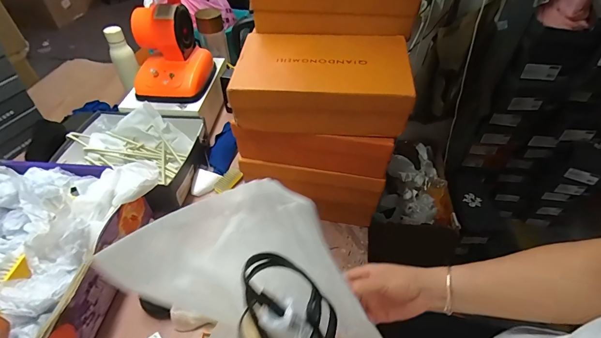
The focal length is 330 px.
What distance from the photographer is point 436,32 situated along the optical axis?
1079 mm

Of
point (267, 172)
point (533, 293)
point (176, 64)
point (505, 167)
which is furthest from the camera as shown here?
point (505, 167)

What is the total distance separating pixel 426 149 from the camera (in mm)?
1345

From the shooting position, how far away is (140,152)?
86.6 cm

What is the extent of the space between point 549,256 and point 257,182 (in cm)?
35.8

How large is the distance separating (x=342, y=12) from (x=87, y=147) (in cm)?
69.0

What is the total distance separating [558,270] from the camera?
14.96 inches

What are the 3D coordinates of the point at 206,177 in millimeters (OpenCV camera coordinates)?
(-234, 21, 821)

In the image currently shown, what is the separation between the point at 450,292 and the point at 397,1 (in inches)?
18.13

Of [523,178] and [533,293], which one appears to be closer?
[533,293]

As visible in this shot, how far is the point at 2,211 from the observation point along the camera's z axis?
0.638 meters

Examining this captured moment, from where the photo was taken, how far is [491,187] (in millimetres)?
1466

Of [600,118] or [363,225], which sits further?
[600,118]

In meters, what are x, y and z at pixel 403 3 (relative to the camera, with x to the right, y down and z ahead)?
(0.176, -0.281, 0.558)

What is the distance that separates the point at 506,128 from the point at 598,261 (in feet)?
3.274

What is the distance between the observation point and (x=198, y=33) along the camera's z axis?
103.3 cm

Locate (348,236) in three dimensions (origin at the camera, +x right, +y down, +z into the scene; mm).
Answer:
(107, 151, 732)

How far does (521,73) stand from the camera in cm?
107.0

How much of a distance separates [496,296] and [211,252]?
0.351 metres

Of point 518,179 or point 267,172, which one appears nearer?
point 267,172

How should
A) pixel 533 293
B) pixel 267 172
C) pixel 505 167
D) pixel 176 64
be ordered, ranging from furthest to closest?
pixel 505 167, pixel 176 64, pixel 267 172, pixel 533 293

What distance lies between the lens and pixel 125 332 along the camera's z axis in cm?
59.2

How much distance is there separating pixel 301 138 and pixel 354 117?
103 millimetres
